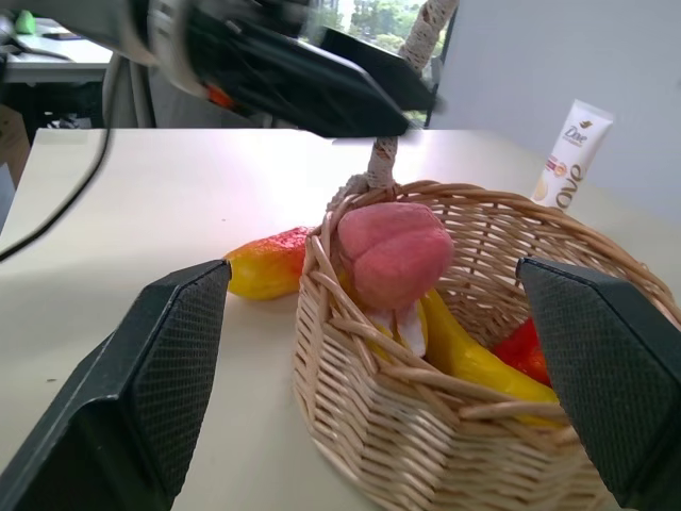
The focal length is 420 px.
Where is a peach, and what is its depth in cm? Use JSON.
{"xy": [393, 253], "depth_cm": 23.3}
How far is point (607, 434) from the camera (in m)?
0.070
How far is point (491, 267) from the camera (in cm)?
34.1
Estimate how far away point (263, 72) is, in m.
0.154
